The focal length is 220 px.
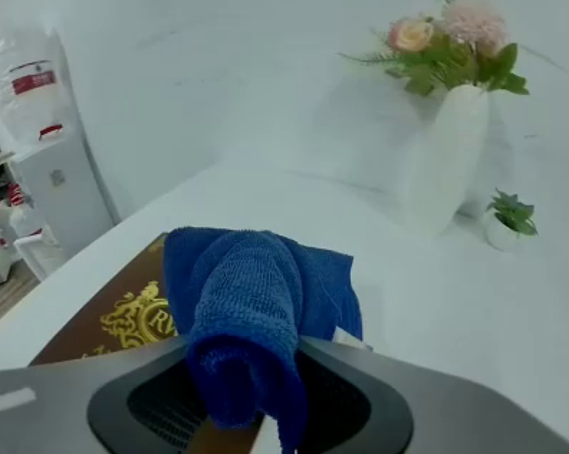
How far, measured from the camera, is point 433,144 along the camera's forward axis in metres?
0.251

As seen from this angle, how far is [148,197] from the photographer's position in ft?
2.179

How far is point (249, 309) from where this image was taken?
0.274ft

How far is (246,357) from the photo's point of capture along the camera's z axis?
7.8cm

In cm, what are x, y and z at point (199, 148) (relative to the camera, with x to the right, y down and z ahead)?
(-20.8, -19.7, 49.3)

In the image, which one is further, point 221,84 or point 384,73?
point 221,84

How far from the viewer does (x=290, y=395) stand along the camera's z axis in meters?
0.080

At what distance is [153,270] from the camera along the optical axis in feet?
0.522

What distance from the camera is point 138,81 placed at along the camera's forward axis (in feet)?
1.414

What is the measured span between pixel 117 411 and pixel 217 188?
0.367 metres

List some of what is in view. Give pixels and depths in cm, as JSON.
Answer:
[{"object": "book", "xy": [119, 315], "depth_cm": 12.2}, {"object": "cloth", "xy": [244, 302], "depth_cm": 8.6}]

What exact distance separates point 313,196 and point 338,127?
0.439 feet

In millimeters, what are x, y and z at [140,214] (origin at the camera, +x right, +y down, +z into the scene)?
(-229, -21, 299)

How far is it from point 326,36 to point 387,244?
13.27 inches

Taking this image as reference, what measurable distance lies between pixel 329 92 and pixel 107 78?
2.140ft

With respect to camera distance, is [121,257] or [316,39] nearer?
[121,257]

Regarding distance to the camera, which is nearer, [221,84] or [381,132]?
[381,132]

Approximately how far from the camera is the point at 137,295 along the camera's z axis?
0.453ft
